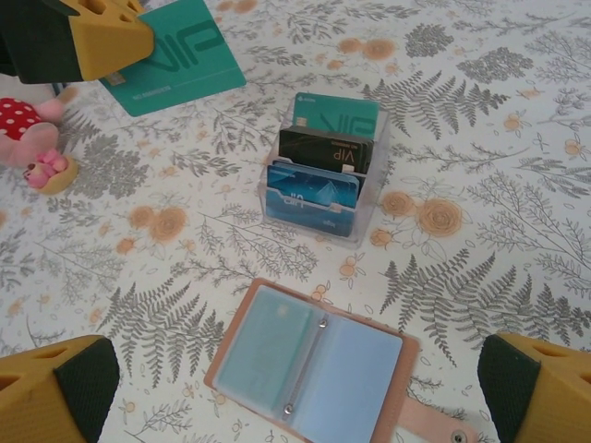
[request] How far back from the lens is the surface at (493, 304)?
[a] 18.8 inches [b] 11.5 inches
[reply] b
[request] Tell me how far into the scene the card holder at (277, 355) sits, measured from the camera.
[a] 7.4 inches [b] 19.9 inches [c] 12.1 inches [d] 4.5 inches
[reply] c
[request] the camera and the teal card at (180, 51) less than 20 inches apart?
[a] No [b] Yes
[reply] b
[request] does the surface at (6, 185) sit closer to the lens than the surface at (303, 233) does
[a] No [b] Yes
[reply] a
[request] Camera distance of the surface at (194, 168)?
[a] 35.3 inches [b] 17.7 inches [c] 4.5 inches [d] 8.9 inches
[reply] b
[request] For the surface at (207, 281) and the surface at (63, 180), whose distance to the camera is larger?
[a] the surface at (63, 180) [b] the surface at (207, 281)
[reply] a
